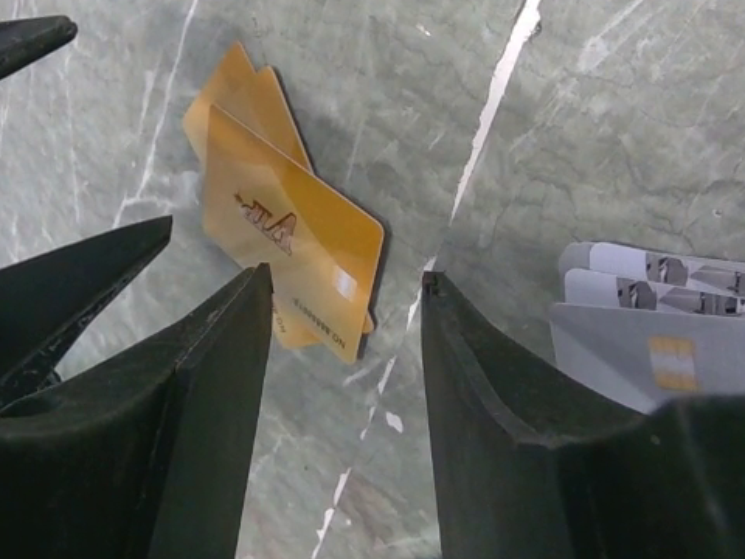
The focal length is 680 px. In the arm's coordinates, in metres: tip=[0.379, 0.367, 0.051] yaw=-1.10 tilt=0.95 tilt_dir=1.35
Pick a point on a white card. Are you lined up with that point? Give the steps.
White card: pixel (646, 356)
Where the gripper would land if lowered straight down: (448, 240)
Error right in the image ≈ 0.055 m
Error up in the image ≈ -0.008 m
Image right, in the arm's axes = (cos(yaw), sin(yaw)) = (cos(-1.10), sin(-1.10)) = (0.454, -0.891)
Image up, in the arm's axes = (-sin(yaw), cos(yaw)) = (0.891, 0.454)
Move = error right * image right + error up * image up = 0.055 * (0.454, -0.891) + (-0.008) * (0.891, 0.454) = (0.018, -0.053) m
Goal = tip + move = (0.379, 0.367) + (0.018, -0.053) = (0.397, 0.314) m
Length of the move = sqrt(0.018^2 + (-0.053)^2) = 0.056 m
Lined up (within 0.02 m)? 0.056 >= 0.02, so no
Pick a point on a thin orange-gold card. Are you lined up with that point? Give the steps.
Thin orange-gold card: pixel (281, 219)
Where the gripper would land if lowered straight down: (448, 240)
Error right in the image ≈ -0.067 m
Error up in the image ≈ -0.012 m (measured parallel to the ground, though from here the point appears above the landing spot)
Image right, in the arm's axes = (cos(yaw), sin(yaw)) = (cos(-1.10), sin(-1.10)) = (0.454, -0.891)
Image up, in the arm's axes = (-sin(yaw), cos(yaw)) = (0.891, 0.454)
Move = error right * image right + error up * image up = -0.067 * (0.454, -0.891) + (-0.012) * (0.891, 0.454) = (-0.041, 0.054) m
Goal = tip + move = (0.379, 0.367) + (-0.041, 0.054) = (0.338, 0.421) m
Length of the move = sqrt((-0.041)^2 + 0.054^2) = 0.068 m
Lined up (within 0.02 m)? 0.068 >= 0.02, so no
